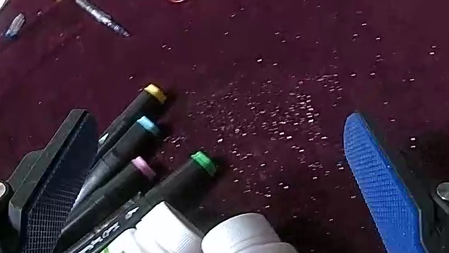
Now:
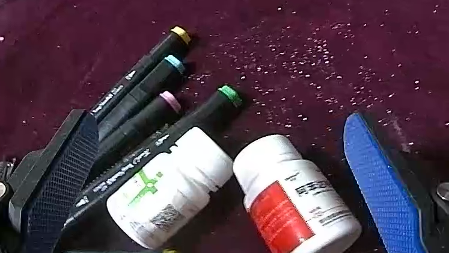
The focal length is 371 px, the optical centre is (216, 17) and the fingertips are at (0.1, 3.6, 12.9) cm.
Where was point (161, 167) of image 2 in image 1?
[125, 246]
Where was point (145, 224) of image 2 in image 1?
out of view
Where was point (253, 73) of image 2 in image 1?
[231, 135]
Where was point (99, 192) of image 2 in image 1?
out of view
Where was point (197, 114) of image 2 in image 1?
[168, 183]
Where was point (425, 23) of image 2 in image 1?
[420, 69]
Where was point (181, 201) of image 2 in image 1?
out of view
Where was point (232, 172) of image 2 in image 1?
[201, 252]
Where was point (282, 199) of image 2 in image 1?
out of view
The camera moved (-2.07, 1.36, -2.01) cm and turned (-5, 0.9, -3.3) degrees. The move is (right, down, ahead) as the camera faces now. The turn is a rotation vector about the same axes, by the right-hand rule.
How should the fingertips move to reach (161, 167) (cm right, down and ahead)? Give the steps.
Match in image 1: (125, 246)
Lens distortion: too large to triangulate
Depth by eye ≈ 16.0 cm
Right of the camera ≈ -2.5 cm
Down from the camera ≈ 6.9 cm
From the fingertips = (right, down, depth) − fingertips = (-2.5, 6.9, 16.0) − (0.1, 3.6, 12.9) = (-2.6, 3.3, 3.1) cm
If I closed now, would that point be between the fingertips? no
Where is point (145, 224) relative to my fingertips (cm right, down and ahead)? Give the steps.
Match in image 1: out of view, so can't triangulate
Depth by eye ≈ 14.5 cm
Right of the camera ≈ -3.1 cm
Down from the camera ≈ 9.2 cm
From the fingertips = (right, down, depth) − fingertips = (-3.1, 9.2, 14.5) − (0.1, 3.6, 12.9) = (-3.2, 5.6, 1.6) cm
If I closed now, would that point be between the fingertips? no
